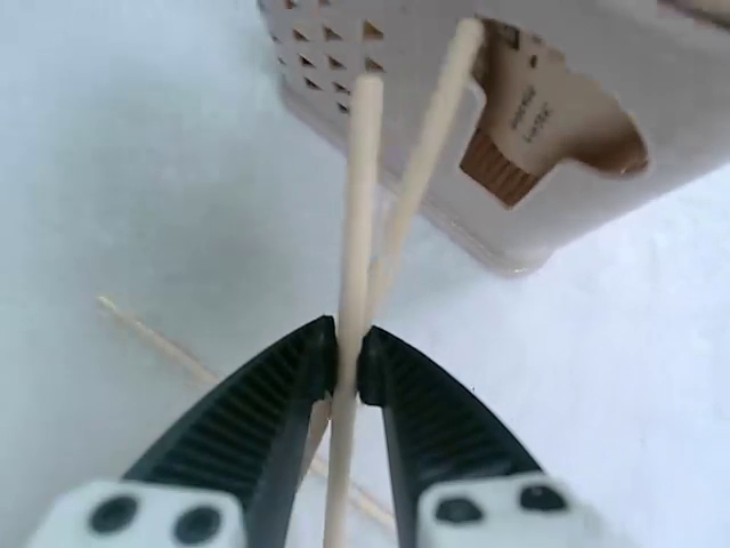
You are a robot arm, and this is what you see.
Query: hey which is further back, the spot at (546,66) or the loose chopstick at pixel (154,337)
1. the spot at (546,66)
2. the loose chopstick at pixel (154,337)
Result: 2.
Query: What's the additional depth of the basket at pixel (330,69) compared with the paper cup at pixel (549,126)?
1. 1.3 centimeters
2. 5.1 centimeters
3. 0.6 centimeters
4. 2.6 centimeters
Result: 2.
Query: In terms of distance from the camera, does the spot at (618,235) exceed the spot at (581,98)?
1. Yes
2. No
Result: 1.
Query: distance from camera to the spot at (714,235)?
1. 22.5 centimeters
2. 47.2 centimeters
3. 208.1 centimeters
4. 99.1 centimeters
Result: 1.
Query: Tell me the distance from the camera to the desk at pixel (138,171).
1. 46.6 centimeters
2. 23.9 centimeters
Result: 2.
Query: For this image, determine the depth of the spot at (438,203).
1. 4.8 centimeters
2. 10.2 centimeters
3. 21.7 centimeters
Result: 3.
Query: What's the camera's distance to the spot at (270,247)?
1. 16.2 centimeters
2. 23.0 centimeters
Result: 2.
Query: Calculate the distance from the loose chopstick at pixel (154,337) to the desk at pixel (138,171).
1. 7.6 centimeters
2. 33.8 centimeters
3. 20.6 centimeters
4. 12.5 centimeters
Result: 1.
